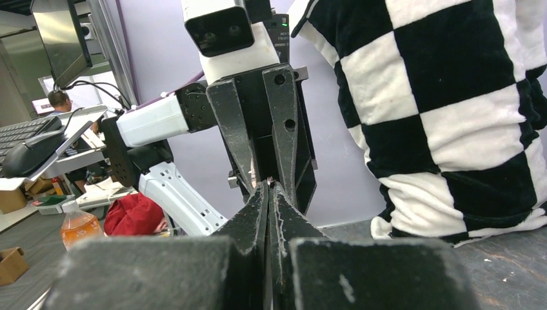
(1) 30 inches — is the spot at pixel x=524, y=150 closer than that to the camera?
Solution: yes
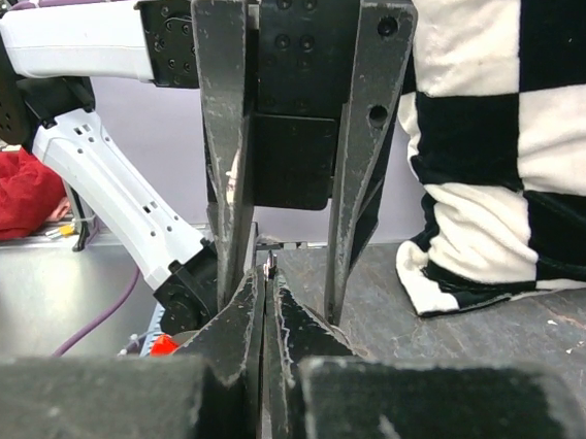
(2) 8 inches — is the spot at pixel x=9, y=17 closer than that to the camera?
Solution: no
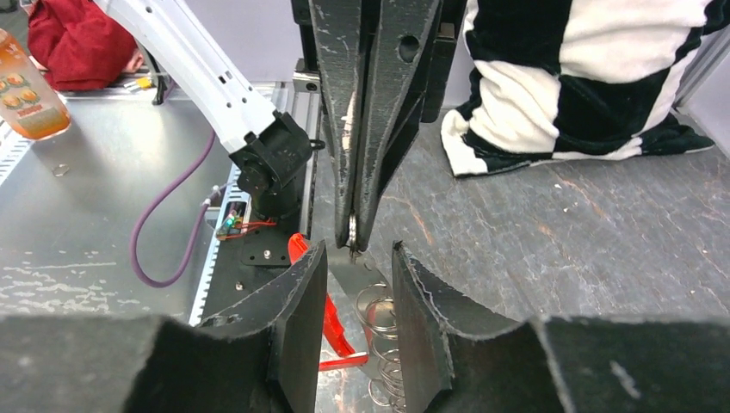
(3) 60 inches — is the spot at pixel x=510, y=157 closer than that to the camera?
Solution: yes
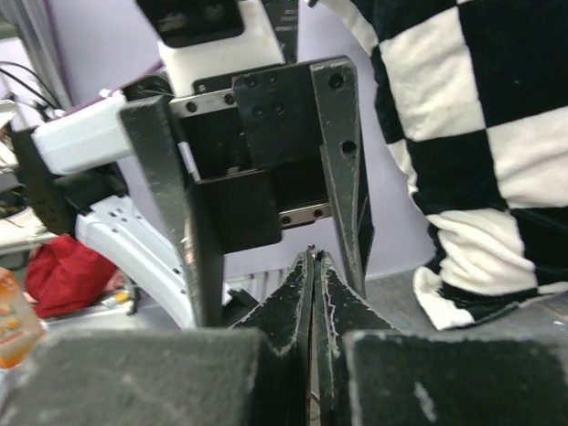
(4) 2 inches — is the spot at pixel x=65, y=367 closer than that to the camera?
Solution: yes
